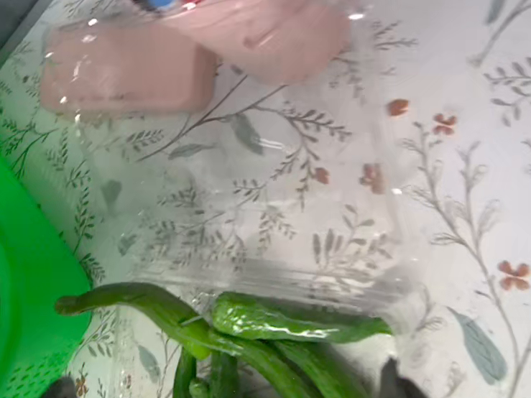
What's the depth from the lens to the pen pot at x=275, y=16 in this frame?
Roughly 0.24 m from the viewpoint.

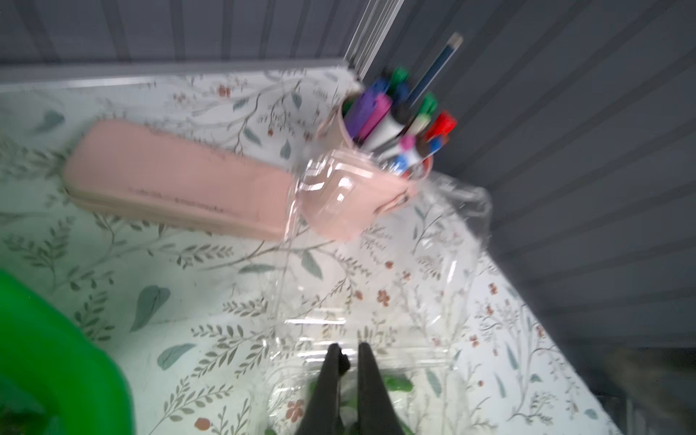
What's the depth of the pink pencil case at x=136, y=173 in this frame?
Roughly 0.18 m from the viewpoint.

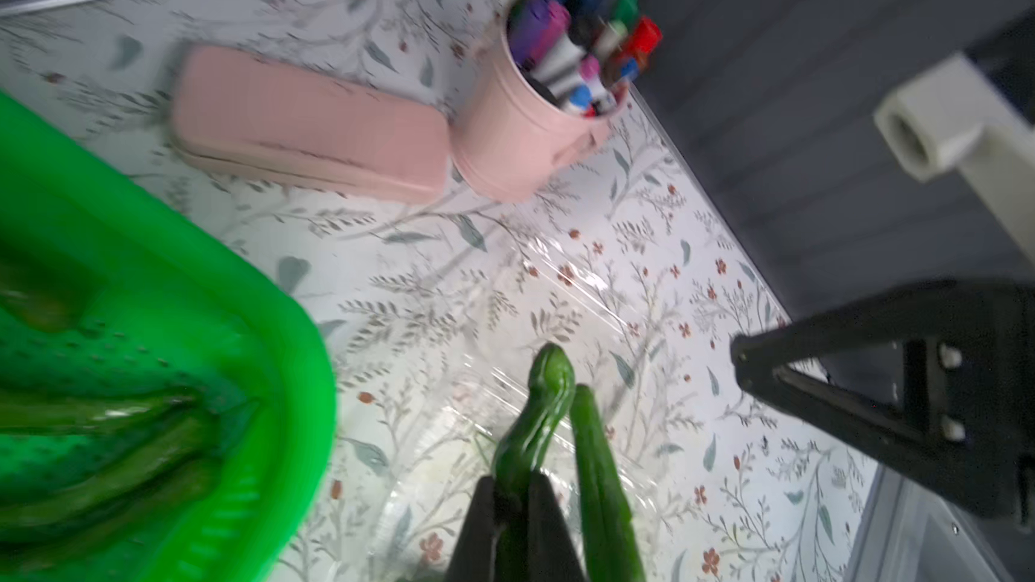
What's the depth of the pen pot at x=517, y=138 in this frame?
Roughly 0.27 m from the viewpoint.

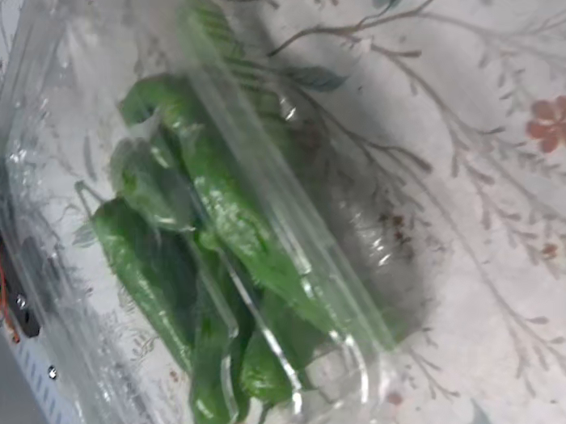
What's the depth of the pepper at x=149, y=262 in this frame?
Roughly 0.22 m from the viewpoint.

